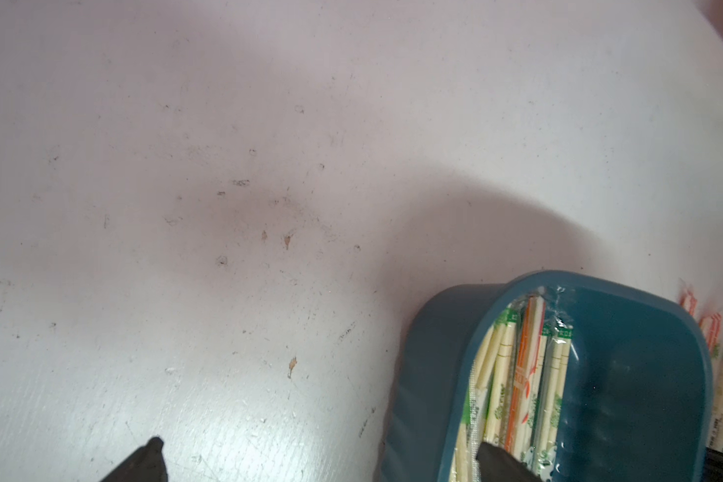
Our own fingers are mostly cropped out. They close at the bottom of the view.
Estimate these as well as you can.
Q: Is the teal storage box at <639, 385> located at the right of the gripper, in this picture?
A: Yes.
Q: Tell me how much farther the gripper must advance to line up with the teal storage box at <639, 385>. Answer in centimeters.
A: 9.6 centimeters.
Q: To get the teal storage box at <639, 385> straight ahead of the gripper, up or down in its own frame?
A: Down.
